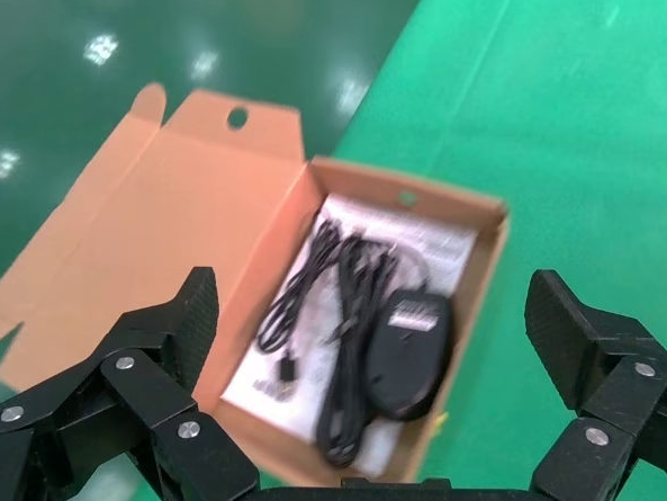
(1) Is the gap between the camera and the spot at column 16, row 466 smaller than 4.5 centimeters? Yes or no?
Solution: no
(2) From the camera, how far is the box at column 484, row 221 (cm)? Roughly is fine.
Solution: 40 centimeters, roughly.
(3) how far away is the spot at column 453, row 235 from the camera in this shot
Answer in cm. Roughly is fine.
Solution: The spot at column 453, row 235 sits about 42 centimeters away.
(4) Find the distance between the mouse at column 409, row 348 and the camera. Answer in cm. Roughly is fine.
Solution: 36 centimeters or so.
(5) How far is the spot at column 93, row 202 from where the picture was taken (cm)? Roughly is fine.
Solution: I'd estimate 54 centimeters.
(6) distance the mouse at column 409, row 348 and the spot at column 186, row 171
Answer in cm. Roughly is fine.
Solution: 32 centimeters or so.
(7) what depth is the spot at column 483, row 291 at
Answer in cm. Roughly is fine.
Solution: Roughly 37 centimeters.
